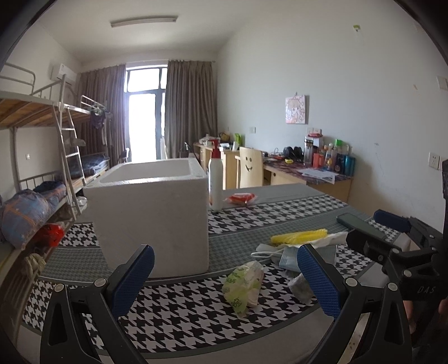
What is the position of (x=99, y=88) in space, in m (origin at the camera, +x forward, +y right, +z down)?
(2.464, -2.728, -2.319)

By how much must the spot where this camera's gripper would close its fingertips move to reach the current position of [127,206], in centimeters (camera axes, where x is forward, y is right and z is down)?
(6.1, -12.3, -2.0)

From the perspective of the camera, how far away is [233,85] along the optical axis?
8.877 feet

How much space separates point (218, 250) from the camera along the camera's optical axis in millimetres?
323

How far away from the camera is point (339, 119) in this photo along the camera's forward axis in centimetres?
105.9

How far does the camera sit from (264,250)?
0.304 m

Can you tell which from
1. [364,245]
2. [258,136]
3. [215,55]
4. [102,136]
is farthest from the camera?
[215,55]

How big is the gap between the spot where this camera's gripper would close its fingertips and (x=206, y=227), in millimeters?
106

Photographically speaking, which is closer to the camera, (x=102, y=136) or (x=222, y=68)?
(x=102, y=136)

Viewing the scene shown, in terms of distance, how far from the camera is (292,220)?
0.436m

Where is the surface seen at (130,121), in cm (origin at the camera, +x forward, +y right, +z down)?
(316.6, -208.4, -161.8)

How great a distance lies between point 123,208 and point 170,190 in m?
0.067

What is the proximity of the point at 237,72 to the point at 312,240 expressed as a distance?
123.55 inches

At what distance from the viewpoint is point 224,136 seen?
10.154 feet

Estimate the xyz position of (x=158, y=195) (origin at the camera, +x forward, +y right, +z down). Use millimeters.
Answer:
(198, -82, 1)

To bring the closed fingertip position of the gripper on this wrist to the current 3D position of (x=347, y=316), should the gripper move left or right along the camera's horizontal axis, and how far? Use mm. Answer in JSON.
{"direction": "right", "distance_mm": 47}

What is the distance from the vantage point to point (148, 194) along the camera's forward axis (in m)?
0.194

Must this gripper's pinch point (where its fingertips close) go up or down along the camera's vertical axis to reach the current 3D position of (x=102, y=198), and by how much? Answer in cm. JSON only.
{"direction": "up", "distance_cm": 3.0}

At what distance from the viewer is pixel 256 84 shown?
80.45 inches

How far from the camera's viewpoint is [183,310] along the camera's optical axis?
0.629 ft

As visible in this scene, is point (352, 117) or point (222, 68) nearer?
point (352, 117)

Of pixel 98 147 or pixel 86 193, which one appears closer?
pixel 86 193

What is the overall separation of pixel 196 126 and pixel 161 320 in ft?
12.743

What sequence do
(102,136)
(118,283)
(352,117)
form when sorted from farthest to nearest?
(102,136)
(352,117)
(118,283)

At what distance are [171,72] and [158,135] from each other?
151.7 centimetres

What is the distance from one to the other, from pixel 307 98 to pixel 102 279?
5.862 ft

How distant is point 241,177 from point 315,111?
94.3 centimetres
